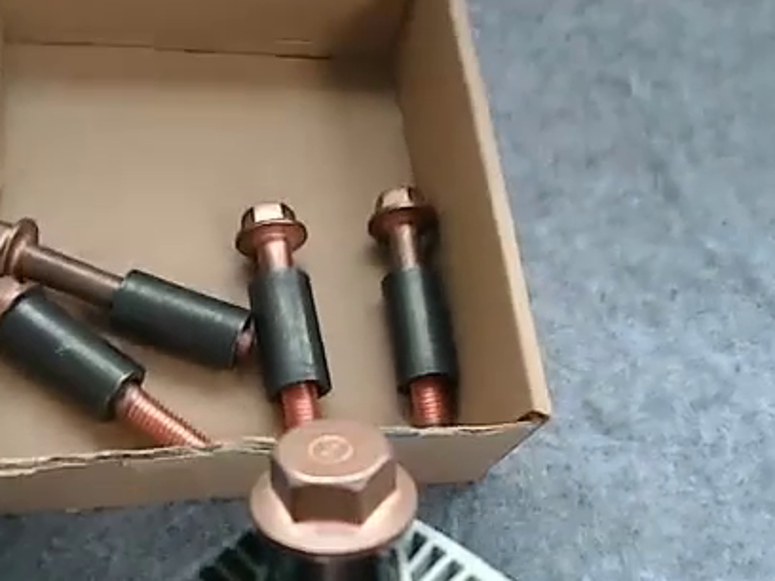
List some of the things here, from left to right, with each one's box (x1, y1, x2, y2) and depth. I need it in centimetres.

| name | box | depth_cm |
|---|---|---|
| black plastic part | [108, 270, 251, 368] | 22.4 |
| black plastic part | [249, 268, 331, 399] | 22.8 |
| black plastic part | [382, 264, 458, 389] | 23.7 |

